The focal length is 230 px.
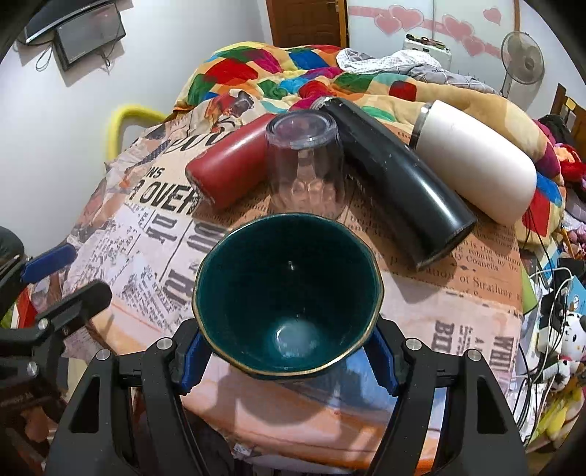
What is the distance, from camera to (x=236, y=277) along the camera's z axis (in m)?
0.105

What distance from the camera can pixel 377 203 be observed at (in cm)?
17.0

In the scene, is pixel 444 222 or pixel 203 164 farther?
pixel 203 164

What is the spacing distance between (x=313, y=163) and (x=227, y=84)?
585mm

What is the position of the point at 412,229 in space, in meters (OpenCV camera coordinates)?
(0.087, -0.009, 0.138)

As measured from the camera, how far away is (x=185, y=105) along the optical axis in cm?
65.8

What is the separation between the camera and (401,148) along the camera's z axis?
0.154 meters

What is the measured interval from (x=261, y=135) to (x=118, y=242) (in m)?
0.228

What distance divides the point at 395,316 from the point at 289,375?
120 mm

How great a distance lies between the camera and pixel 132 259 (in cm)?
22.0

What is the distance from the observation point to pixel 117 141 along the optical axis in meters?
0.918

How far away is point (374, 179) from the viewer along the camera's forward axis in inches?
6.42

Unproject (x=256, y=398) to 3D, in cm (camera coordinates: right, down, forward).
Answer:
(-2.1, 11.3, 13.6)

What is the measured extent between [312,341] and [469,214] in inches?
5.28

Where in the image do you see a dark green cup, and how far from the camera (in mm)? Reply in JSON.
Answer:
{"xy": [289, 304], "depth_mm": 124}

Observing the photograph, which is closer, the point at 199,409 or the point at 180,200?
the point at 199,409

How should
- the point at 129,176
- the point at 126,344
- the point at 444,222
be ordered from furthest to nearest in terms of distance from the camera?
1. the point at 129,176
2. the point at 126,344
3. the point at 444,222

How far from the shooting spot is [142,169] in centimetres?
45.6
